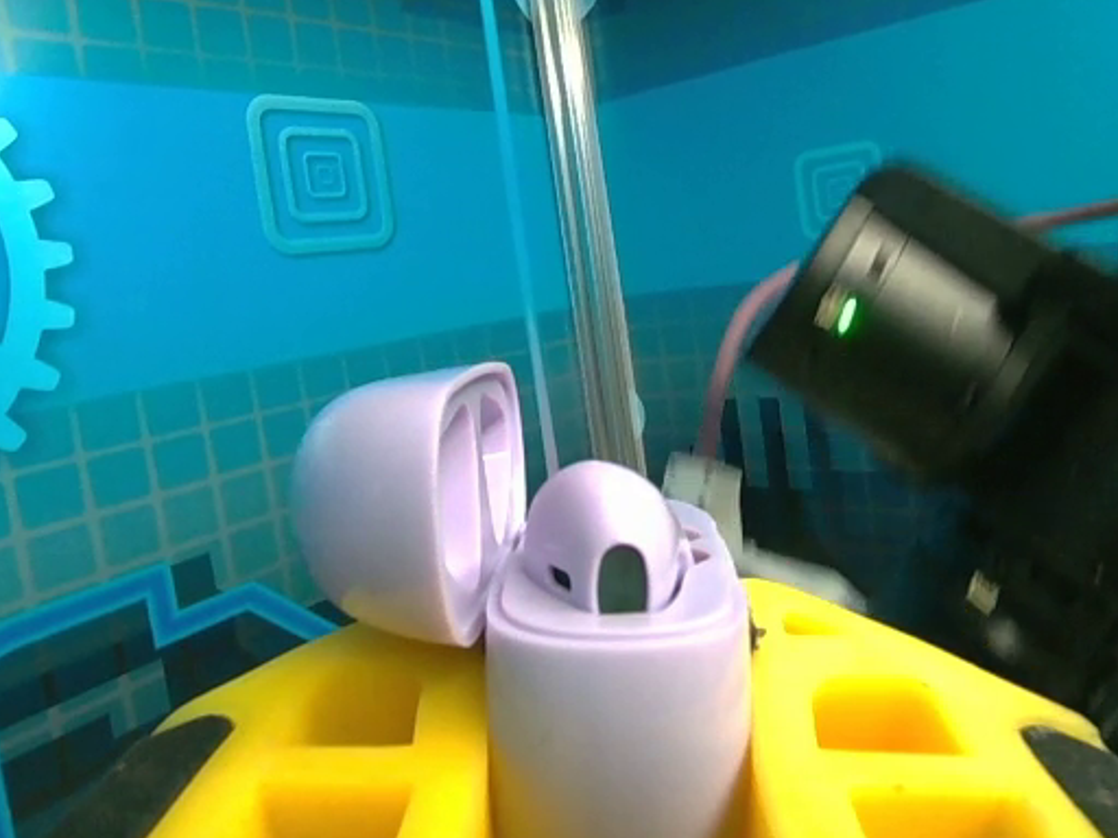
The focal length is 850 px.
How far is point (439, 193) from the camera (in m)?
0.726
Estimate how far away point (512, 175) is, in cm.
79.7
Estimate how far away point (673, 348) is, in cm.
82.5
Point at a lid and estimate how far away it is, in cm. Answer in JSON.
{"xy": [409, 468], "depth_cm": 6.1}
